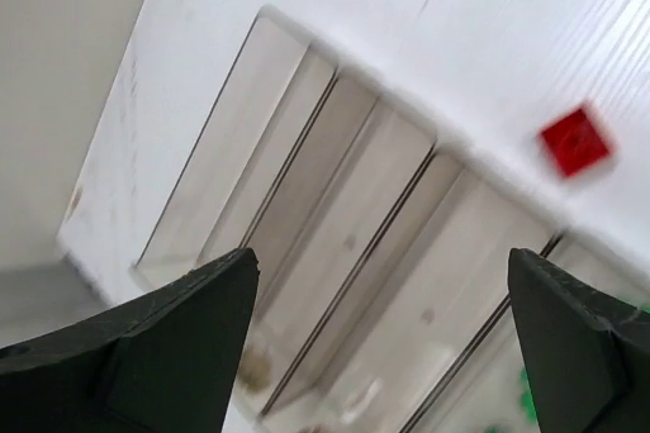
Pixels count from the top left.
- Gust hitting the small red brick at <574, 139> on its centre-facing side: would it move right or left in the photo?
[A] right [B] left
- [A] right
- Suppose the image is cut in two down the middle and only the left piece is saved. Is the small red brick at <574, 139> in the saved piece?
[A] no [B] yes
- [A] no
